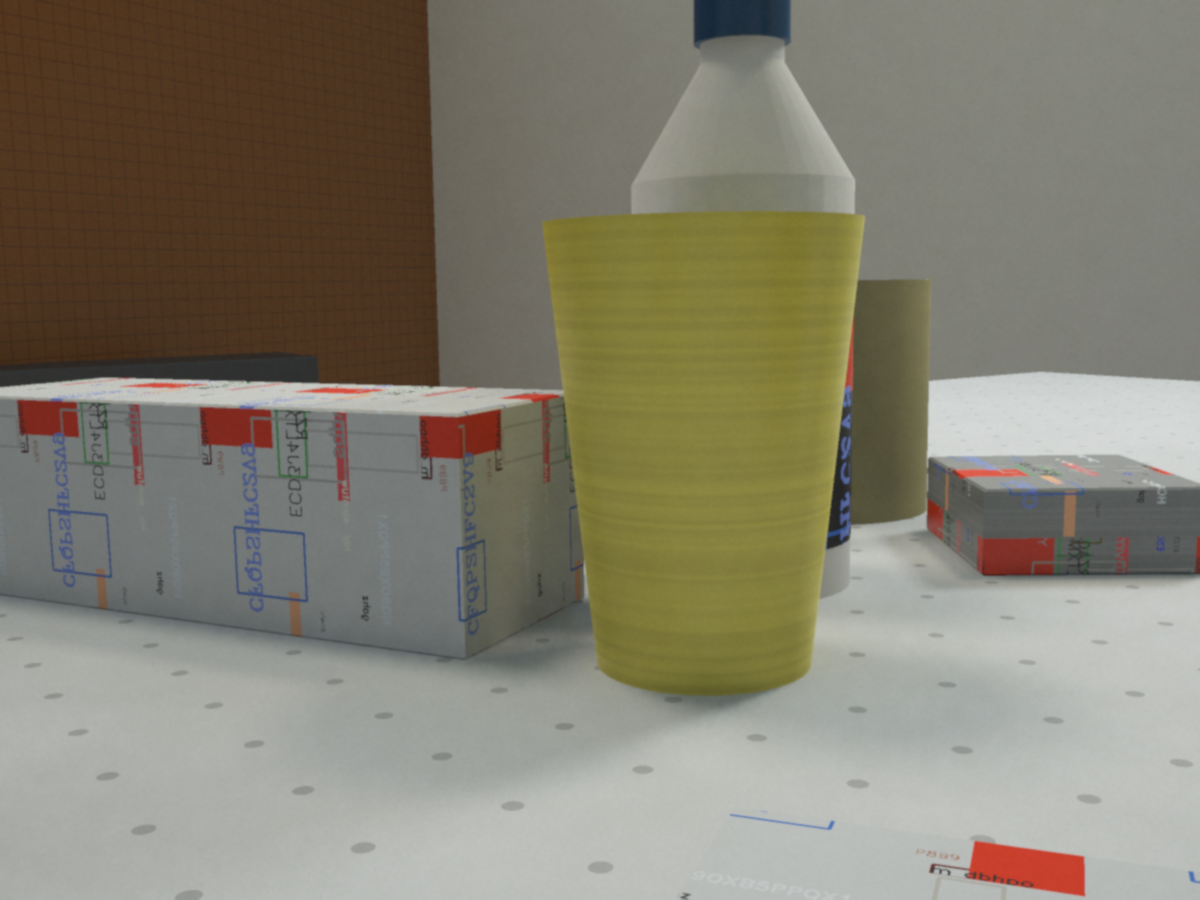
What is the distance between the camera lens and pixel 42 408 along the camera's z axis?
14.79 inches

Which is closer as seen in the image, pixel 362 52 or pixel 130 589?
pixel 130 589

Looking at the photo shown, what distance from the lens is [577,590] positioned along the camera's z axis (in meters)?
0.38

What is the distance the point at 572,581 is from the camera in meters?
0.37

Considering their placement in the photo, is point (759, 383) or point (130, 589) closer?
point (759, 383)

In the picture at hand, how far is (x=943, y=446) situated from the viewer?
713 millimetres

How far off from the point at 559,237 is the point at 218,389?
162 millimetres

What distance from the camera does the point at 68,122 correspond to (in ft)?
10.97

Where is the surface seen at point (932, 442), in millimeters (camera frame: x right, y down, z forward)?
(198, -4, 731)

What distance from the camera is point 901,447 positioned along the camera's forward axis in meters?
0.49

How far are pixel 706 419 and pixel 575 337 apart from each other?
0.04 m

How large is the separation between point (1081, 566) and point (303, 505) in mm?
247

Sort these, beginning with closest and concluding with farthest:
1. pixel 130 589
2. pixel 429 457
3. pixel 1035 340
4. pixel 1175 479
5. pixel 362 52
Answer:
pixel 429 457 → pixel 130 589 → pixel 1175 479 → pixel 1035 340 → pixel 362 52

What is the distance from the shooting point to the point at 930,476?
18.50 inches

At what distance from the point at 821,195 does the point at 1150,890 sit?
22.0 centimetres

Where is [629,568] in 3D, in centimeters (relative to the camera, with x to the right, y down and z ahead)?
(0.7, 2.8, 28.9)

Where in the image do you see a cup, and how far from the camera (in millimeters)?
[704,434], 275 millimeters

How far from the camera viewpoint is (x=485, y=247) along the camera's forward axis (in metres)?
4.63
